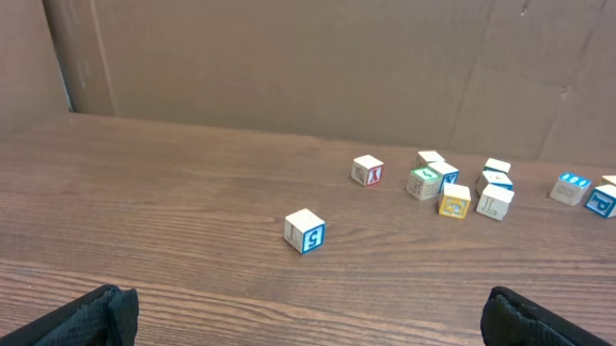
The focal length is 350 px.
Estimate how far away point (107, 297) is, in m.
0.088
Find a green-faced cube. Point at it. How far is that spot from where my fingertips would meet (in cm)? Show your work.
Where the fingertips would meet: pixel (293, 306), depth: about 9.5 cm
Green-faced cube: pixel (425, 178), depth: about 44.2 cm
Forward = object depth - fingertip depth = 44.2 - 9.5 = 34.7 cm
Right of the fingertips: about 16.5 cm
Down from the fingertips: about -3.9 cm
Total distance = sqrt(forward^2 + right^2 + down^2) = sqrt(34.7^2 + 16.5^2 + (-3.9)^2) = 38.6 cm
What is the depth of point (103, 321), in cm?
8.5
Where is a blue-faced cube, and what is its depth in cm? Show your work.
Position in the image: (571, 186)
Edge pixels: (562, 202), (577, 175)
Apparent size = sqrt((577 - 562)^2 + (202 - 175)^2) = 31 px
Real size: about 4.0 cm
Distance from the camera = focal length * real size / apparent size = 350 * 4.0 / 31 = 45.2 cm
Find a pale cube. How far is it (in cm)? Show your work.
Position in the image: (367, 167)
Edge pixels: (352, 170), (382, 170)
Apparent size = 382 - 352 = 30 px
Real size: about 4.0 cm
Distance from the camera = focal length * real size / apparent size = 350 * 4.0 / 30 = 46.7 cm
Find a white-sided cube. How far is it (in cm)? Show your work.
Position in the image: (303, 225)
Edge pixels: (289, 214), (320, 245)
Apparent size = sqrt((320 - 289)^2 + (245 - 214)^2) = 44 px
Real size: about 4.5 cm
Distance from the camera = focal length * real size / apparent size = 350 * 4.5 / 44 = 35.8 cm
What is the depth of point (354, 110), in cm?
59.5
